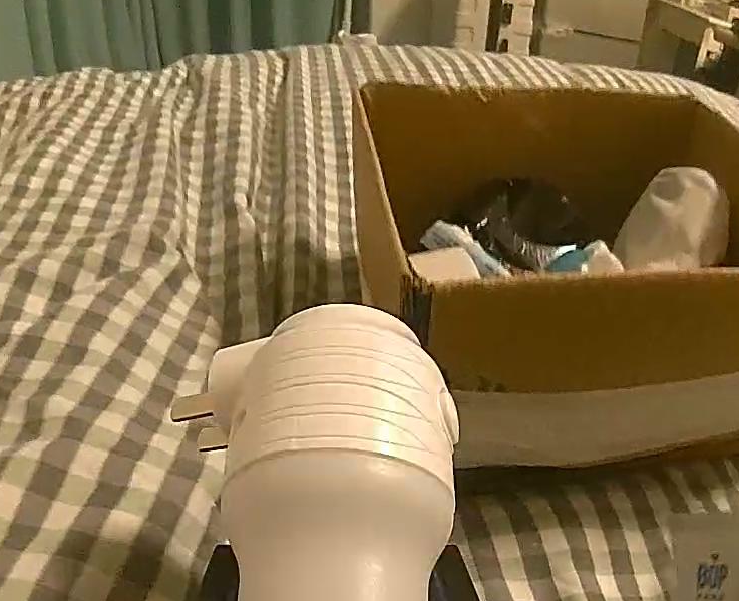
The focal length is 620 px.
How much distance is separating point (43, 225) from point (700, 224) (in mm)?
338

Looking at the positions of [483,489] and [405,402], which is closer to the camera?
[405,402]

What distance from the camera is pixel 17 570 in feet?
0.418

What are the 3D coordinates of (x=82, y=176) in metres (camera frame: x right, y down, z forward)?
(-0.175, -0.082, 0.348)

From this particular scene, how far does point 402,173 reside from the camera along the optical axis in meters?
0.336

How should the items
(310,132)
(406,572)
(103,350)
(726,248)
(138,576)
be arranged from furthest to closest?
(310,132)
(726,248)
(103,350)
(138,576)
(406,572)

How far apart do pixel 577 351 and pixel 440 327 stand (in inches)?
1.92

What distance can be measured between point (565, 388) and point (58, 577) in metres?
0.167

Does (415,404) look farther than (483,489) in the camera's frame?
No

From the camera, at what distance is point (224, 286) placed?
306 millimetres

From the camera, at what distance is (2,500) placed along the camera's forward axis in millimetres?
145

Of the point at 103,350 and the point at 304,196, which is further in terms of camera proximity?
the point at 304,196

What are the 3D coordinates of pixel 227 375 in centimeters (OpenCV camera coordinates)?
(-3.2, 1.6, 13.5)

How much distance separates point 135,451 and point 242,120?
1.168ft

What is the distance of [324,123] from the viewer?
0.493 meters

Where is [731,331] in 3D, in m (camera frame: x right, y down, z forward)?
(0.133, 0.007, 0.199)

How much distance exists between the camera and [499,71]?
0.591 m

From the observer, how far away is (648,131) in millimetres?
337

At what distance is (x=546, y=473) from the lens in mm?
231

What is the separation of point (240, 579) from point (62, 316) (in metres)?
0.166

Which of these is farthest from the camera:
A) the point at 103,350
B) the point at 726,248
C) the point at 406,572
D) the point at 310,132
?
the point at 310,132

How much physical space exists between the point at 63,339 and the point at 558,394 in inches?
7.10

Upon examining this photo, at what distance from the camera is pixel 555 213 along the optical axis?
33.0 cm
